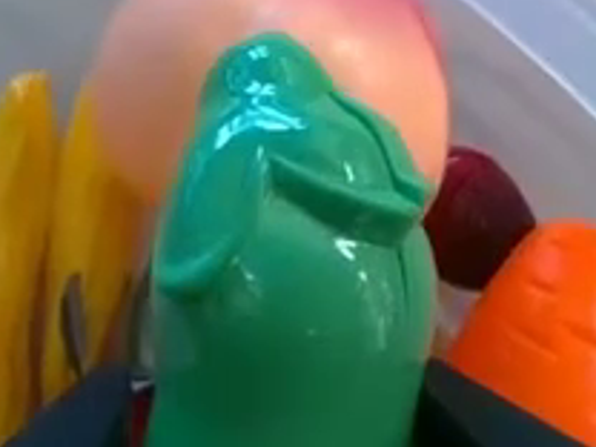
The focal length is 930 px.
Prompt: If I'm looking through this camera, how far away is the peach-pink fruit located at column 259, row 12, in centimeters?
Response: Depth: 11.9cm.

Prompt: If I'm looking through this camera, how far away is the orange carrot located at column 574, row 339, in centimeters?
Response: Depth: 13.7cm.

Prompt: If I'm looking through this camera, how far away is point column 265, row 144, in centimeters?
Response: Depth: 8.4cm.

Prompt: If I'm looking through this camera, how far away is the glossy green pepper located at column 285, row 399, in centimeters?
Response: Depth: 8.0cm.

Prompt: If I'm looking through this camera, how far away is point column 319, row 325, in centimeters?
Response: Depth: 8.1cm.

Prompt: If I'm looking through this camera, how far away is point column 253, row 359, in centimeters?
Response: Depth: 8.0cm.

